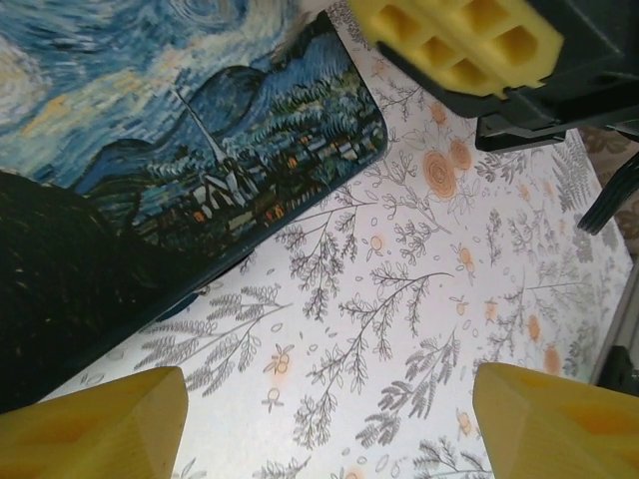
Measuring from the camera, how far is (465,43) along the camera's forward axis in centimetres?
9.2

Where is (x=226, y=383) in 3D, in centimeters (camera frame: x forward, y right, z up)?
(16.8, -4.2, -6.2)

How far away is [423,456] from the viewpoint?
0.226 m

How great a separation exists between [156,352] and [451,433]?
7.49 inches

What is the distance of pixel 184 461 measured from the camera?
151 mm

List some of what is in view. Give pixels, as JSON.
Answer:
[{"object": "box lid", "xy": [151, 131]}]

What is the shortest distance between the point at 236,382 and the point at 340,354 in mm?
60

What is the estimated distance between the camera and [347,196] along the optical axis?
0.235 m

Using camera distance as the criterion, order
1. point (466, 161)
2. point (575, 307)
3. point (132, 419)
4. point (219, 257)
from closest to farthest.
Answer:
point (132, 419) → point (219, 257) → point (466, 161) → point (575, 307)

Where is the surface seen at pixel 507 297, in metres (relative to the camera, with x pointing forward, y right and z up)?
(0.320, 0.153, -0.048)

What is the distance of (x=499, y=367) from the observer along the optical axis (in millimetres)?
86

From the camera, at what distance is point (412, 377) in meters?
0.235

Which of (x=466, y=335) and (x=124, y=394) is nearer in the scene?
(x=124, y=394)

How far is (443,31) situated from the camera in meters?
0.093

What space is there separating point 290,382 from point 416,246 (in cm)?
12.8

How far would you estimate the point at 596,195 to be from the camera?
50.7 centimetres

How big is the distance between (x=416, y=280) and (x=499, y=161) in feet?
0.591

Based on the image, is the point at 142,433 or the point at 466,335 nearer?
the point at 142,433
